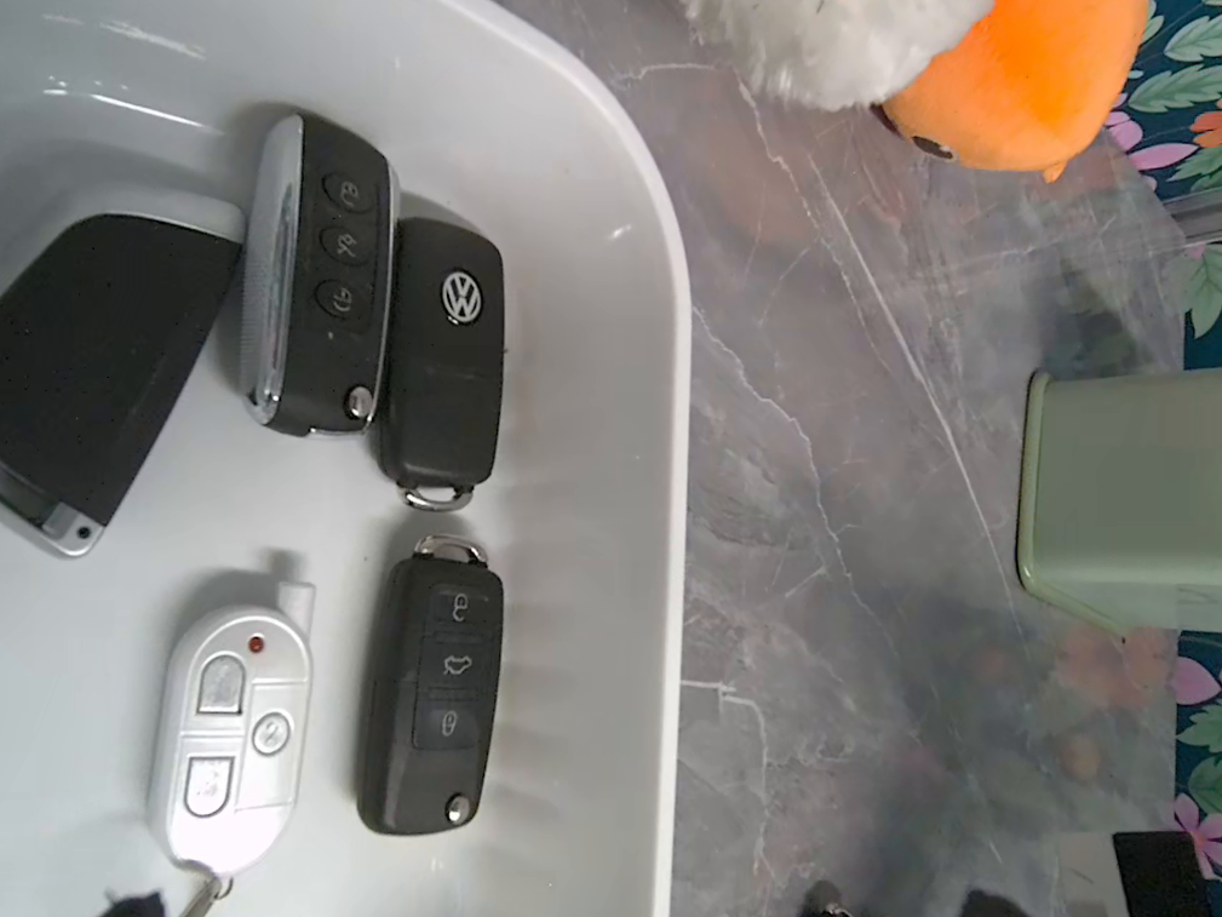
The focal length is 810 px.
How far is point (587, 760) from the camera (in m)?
0.206
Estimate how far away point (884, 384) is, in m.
0.382
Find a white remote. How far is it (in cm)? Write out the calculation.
Position in the image: (230, 728)
Opposite edges: (161, 733), (303, 751)
Size in the image = √((303 - 161)² + (751 - 733)²) = 143 px
Actual size ≈ 3.0 cm
Depth = focal length × actual size / size in the image = 810 × 3.0 / 143 = 17.0 cm
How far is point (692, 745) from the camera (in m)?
0.286
